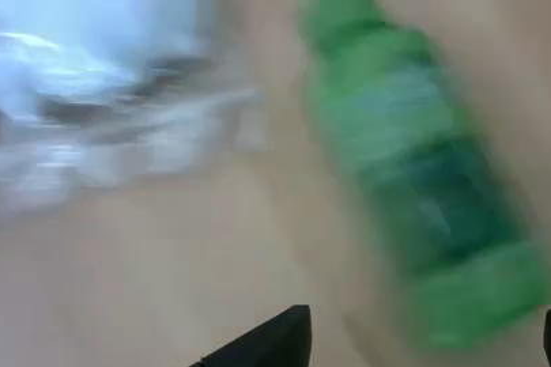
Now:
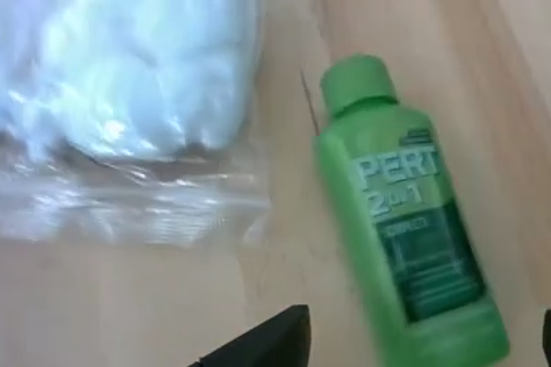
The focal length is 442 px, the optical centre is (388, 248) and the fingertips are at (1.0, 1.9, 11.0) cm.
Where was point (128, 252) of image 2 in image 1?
[133, 185]
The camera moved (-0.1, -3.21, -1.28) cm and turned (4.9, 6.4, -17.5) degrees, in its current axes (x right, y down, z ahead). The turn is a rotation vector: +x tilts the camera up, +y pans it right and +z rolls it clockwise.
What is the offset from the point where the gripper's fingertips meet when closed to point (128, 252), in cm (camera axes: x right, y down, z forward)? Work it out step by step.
Match in image 1: (133, 185)
Lens distortion: small
Corrected for the turn = (133, 185) rotated by (-4.9, -6.4, 17.5) degrees = (96, 134)
Disparity in y = 134 − 252 = -118 px
Pixels from centre = 134 − 248 = -114 px
Depth = (focal length × move down − pixels from centre × move ahead) / disparity = (442 × (-3.21) − (-114) × (-1.28)) / (-118) = (-1418.82 − 145.92) / (-118) = -1564.74 / (-118) = 13.3 cm
Right of the camera = (x − centre x) × depth / focal length = (128 − 388) × 13.3 / 442 = -7.8 cm
Down from the camera = (y − centre y) × depth / focal length = (252 − 248) × 13.3 / 442 = 0.1 cm
From the fingertips = (right, down, depth) − fingertips = (-7.8, 0.1, 13.3) − (1.0, 1.9, 11.0) = (-8.8, -1.8, 2.3) cm
Would closing now pinch that exact spot? no
